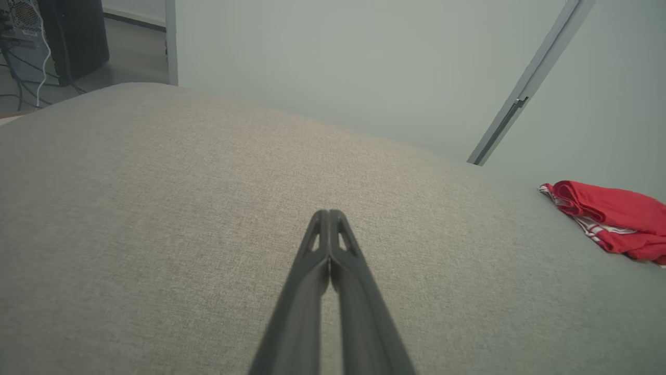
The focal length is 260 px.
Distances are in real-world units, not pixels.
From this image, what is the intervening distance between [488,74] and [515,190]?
1.441ft

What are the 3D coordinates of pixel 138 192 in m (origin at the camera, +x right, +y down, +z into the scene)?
(-0.178, -0.006, 0.232)

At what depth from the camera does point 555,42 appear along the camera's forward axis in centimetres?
67.7

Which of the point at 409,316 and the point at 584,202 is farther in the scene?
the point at 584,202

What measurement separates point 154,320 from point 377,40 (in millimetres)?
762

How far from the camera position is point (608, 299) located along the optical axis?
0.959 ft

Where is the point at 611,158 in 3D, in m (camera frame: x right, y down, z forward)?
(0.998, -0.146, 0.858)

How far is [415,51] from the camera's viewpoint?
0.69m

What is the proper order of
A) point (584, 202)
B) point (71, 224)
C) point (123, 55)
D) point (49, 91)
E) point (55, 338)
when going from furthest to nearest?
point (123, 55)
point (49, 91)
point (584, 202)
point (71, 224)
point (55, 338)

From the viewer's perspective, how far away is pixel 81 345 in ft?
0.48

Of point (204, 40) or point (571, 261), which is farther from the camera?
point (204, 40)

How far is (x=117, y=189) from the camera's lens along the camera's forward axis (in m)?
0.23

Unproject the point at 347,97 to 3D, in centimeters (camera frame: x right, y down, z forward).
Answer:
(4.7, -30.6, 76.9)

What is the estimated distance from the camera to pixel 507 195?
436mm

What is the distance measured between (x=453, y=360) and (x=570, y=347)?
13.7 cm

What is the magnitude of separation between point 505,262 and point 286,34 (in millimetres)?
719

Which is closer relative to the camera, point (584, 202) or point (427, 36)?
point (584, 202)

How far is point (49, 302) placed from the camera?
156 mm

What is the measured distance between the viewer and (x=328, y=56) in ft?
2.31

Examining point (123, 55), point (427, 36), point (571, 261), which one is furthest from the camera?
point (123, 55)

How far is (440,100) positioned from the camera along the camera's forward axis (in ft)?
2.51

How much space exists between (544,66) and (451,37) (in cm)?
30.3

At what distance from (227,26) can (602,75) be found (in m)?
1.09
